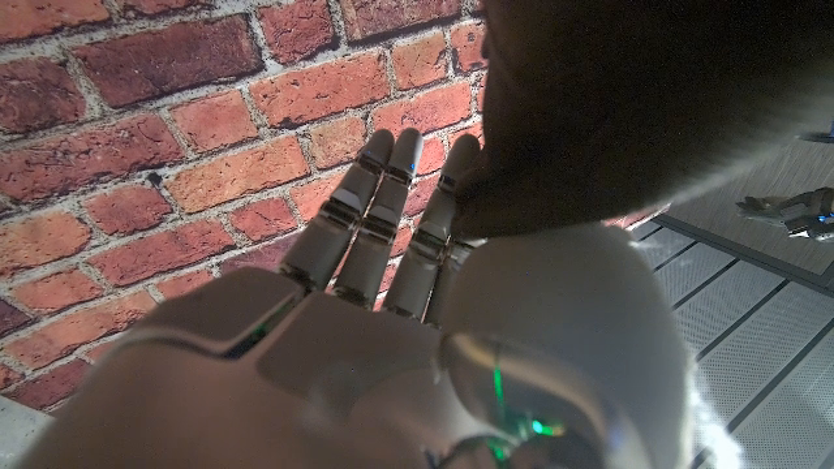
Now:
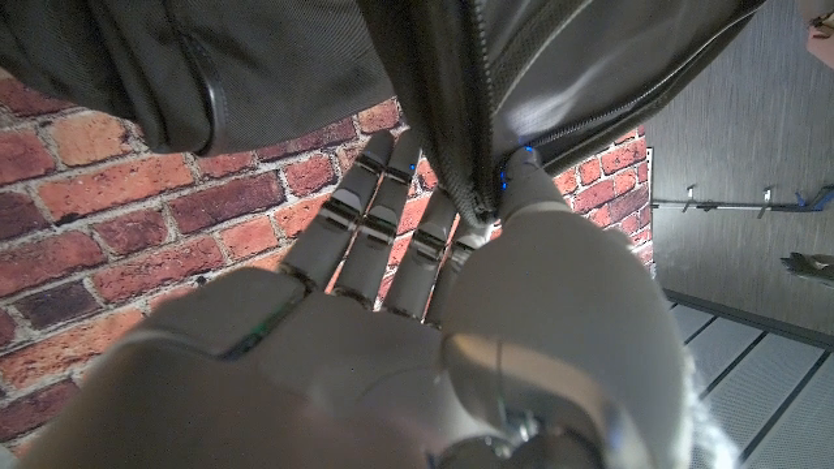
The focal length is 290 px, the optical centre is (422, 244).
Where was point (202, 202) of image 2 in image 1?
[132, 57]
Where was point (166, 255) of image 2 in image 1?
[92, 139]
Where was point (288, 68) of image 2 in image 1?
out of view
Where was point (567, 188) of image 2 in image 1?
hidden
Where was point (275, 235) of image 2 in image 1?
[253, 121]
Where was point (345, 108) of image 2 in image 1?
out of view
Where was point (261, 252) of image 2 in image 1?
[234, 144]
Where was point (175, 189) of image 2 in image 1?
[79, 28]
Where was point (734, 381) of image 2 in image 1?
[699, 300]
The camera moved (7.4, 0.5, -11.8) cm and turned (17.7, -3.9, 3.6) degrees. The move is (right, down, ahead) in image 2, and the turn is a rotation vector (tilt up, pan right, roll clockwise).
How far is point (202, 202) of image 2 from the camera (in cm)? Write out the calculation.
Same point in image 1: (132, 57)
Lens distortion: small, but non-square pixels can throw off triangulation
Estimated depth ≈ 51.3 cm
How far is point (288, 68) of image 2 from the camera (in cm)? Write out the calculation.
Same point in image 1: out of view, so can't triangulate
Estimated depth ≈ 21.2 cm
